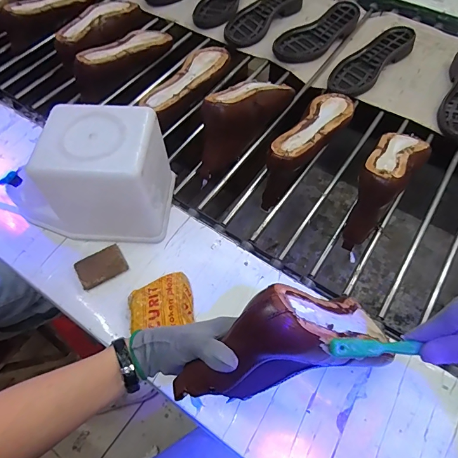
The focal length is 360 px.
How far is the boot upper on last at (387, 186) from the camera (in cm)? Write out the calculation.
Endpoints: (425, 141), (342, 247)
True span ≈ 22.9 cm
Apparent span = √((425 - 342)² + (247 - 141)²) = 135 px
Distance from the camera = focal length · true span / apparent span = 360 · 22.9 / 135 = 61.1 cm
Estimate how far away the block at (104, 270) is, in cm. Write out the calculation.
Endpoints: (78, 278), (123, 256)
True span ≈ 7.7 cm
Apparent span = √((123 - 78)² + (278 - 256)²) = 50 px
Distance from the camera = focal length · true span / apparent span = 360 · 7.7 / 50 = 55.4 cm
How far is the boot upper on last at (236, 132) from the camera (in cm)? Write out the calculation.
Endpoints: (288, 85), (201, 178)
True span ≈ 24.8 cm
Apparent span = √((288 - 201)² + (178 - 85)²) = 127 px
Distance from the camera = focal length · true span / apparent span = 360 · 24.8 / 127 = 70.3 cm
